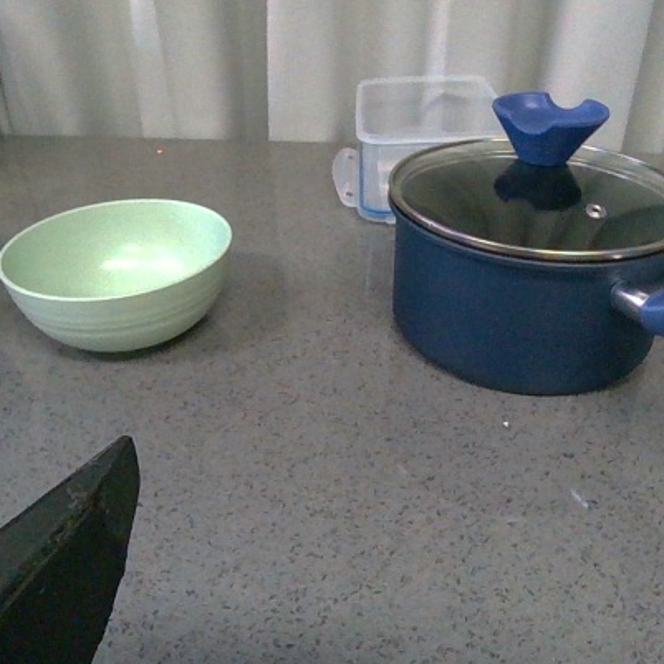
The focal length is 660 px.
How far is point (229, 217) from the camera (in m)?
0.557
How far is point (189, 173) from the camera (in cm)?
65.2
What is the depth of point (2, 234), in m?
0.527
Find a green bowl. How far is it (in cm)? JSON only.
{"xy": [116, 275], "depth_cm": 43.3}
